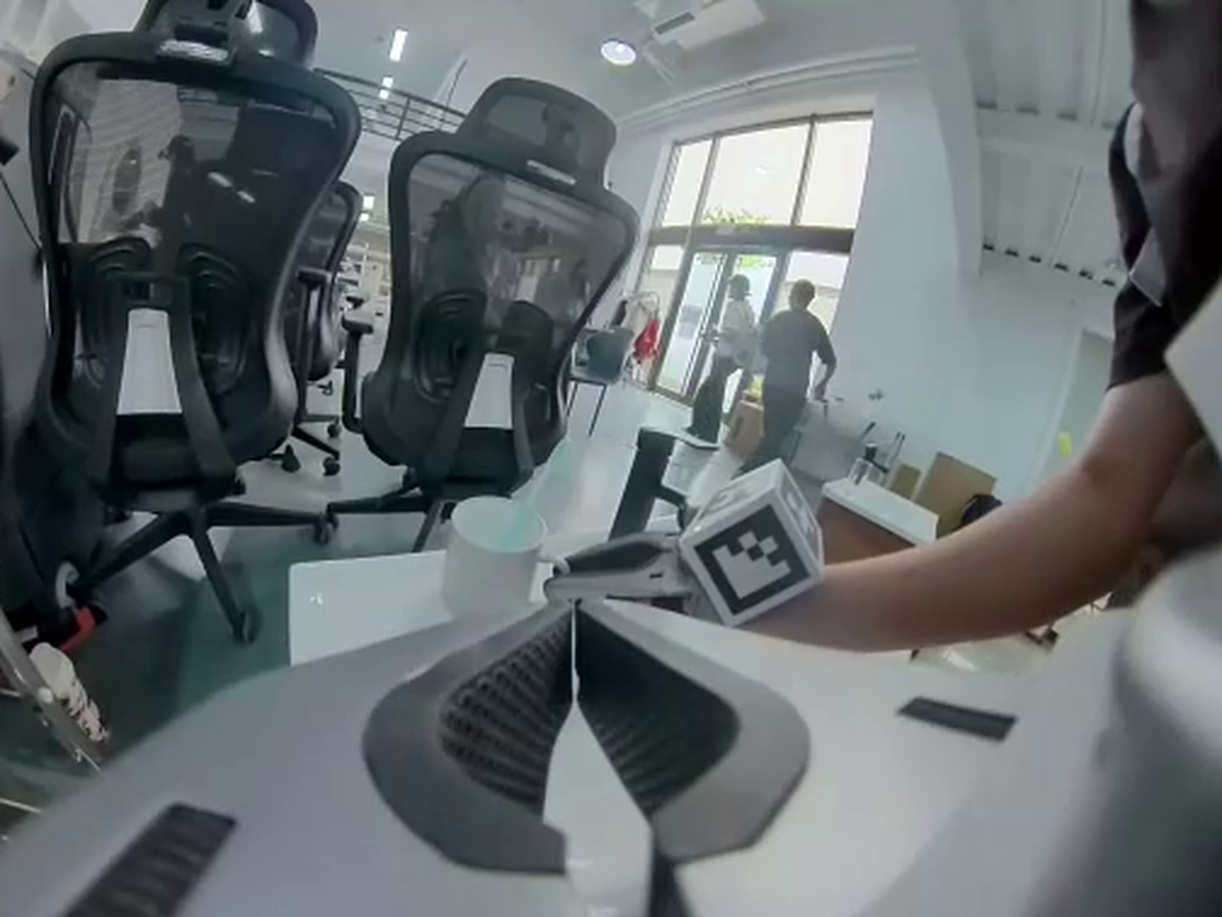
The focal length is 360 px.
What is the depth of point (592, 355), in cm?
267.2
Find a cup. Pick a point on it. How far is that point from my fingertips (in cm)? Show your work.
Where the fingertips would meet: pixel (590, 586), depth: about 11.0 cm
Cup: pixel (493, 551), depth: about 27.5 cm
Ahead = object depth - fingertip depth = 27.5 - 11.0 = 16.5 cm
Right of the fingertips: about -6.4 cm
Down from the fingertips: about 5.1 cm
Total distance = sqrt(ahead^2 + right^2 + down^2) = sqrt(16.5^2 + (-6.4)^2 + 5.1^2) = 18.4 cm
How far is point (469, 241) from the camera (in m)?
0.64
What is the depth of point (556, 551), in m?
0.42
